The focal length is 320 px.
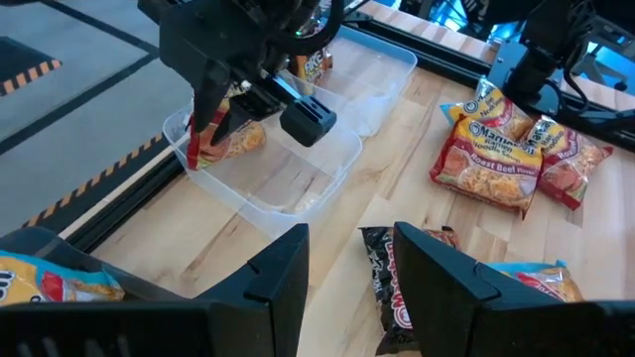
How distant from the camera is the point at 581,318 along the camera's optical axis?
0.04 metres

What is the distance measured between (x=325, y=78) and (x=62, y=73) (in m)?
1.88

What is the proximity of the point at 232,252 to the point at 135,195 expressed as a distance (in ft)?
0.44

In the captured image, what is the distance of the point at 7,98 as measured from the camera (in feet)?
5.18

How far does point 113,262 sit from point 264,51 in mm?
278

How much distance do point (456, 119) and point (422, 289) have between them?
17.86 inches

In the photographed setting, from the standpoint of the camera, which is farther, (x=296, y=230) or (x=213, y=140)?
(x=213, y=140)

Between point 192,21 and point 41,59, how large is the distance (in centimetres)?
218.7

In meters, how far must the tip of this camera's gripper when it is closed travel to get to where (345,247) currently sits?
0.28

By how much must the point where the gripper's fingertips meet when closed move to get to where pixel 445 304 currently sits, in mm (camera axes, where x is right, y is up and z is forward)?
(18, -8, -39)

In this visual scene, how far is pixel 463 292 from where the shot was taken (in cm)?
6.3

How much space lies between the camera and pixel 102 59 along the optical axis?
1.84 meters

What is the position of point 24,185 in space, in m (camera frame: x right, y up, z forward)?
(-1.214, -0.018, 1.303)

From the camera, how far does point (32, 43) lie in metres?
1.86

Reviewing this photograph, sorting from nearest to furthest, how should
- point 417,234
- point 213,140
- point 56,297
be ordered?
point 417,234 < point 56,297 < point 213,140

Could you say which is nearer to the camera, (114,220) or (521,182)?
(114,220)

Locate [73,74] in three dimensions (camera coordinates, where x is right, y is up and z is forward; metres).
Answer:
(-1.346, 0.584, 1.736)

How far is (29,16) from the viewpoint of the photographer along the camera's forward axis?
6.632ft

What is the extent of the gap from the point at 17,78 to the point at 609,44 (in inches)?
142.48

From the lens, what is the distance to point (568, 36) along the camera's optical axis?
474 millimetres

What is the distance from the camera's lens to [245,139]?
15.86 inches

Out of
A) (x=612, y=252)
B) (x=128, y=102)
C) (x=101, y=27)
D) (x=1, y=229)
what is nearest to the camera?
(x=612, y=252)

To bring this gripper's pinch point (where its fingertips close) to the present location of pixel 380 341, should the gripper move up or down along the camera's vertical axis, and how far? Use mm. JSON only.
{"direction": "down", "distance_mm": 142}

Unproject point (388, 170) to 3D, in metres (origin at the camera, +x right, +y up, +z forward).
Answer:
(0.098, 0.017, 0.463)

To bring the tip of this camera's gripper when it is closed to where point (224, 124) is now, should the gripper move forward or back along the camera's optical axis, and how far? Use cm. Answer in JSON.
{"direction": "forward", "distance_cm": 19.4}

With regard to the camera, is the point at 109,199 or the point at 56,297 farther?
the point at 109,199

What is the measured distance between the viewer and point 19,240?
26.1 cm
